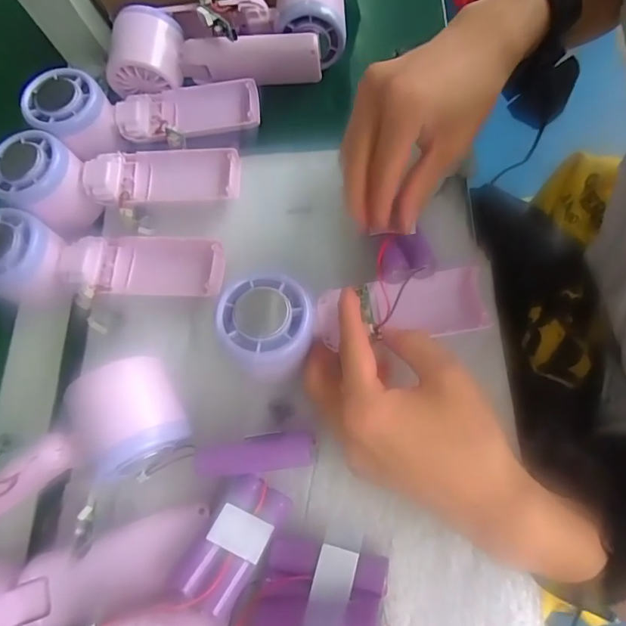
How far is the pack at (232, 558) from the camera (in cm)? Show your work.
Edge pixels: (266, 484), (196, 609)
Real size ≈ 7.8 cm
Size in the image = sqrt((266 - 196)^2 + (609 - 484)^2) = 143 px
Focal length ≈ 450 px
Distance from the camera = focal length * real size / size in the image = 450 * 7.8 / 143 = 24.5 cm
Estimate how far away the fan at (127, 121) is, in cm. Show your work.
Edge pixels: (20, 108), (260, 124)
Real size ≈ 18.6 cm
Size in the image = sqrt((260 - 20)^2 + (124 - 108)^2) = 241 px
Distance from the camera = focal length * real size / size in the image = 450 * 18.6 / 241 = 34.7 cm
